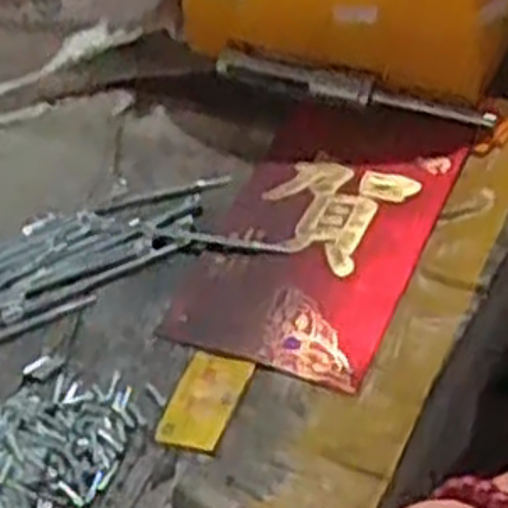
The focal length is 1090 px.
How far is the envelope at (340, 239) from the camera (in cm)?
46.5
